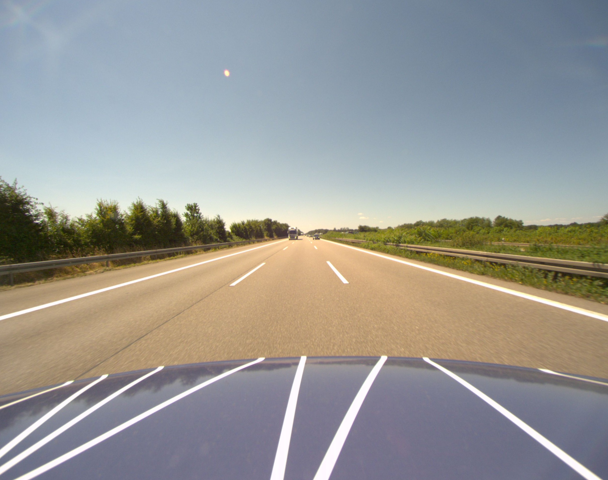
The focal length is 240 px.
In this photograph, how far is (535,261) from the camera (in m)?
6.53

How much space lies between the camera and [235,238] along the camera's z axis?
146ft

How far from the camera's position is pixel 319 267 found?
455 inches

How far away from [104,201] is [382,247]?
2000cm

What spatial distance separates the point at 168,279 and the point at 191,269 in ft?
9.10

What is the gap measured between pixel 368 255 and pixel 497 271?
365 inches

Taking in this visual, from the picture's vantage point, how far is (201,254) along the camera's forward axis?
870 inches

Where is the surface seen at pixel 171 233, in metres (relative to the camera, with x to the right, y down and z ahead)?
(-12.80, -0.60, 22.87)

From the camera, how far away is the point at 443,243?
560 inches

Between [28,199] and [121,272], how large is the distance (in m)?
5.60

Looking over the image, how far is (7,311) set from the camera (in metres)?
5.81

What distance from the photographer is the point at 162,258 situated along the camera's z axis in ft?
64.3

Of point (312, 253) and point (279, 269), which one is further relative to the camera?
point (312, 253)

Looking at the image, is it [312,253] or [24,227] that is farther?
[312,253]

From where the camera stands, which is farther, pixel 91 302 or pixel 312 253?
pixel 312 253

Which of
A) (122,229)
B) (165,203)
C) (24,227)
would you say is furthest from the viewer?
(165,203)

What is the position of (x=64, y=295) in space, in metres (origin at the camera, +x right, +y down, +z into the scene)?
(-7.30, 1.70, 7.26)

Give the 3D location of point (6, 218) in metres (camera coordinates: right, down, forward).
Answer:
(-13.20, -0.97, 10.53)

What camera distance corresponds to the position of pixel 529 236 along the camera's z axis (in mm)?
34654

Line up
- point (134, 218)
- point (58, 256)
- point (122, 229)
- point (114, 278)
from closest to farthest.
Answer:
point (114, 278) → point (58, 256) → point (122, 229) → point (134, 218)

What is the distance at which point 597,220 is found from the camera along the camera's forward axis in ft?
248

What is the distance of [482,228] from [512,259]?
50361mm

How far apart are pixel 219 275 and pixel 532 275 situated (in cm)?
1065
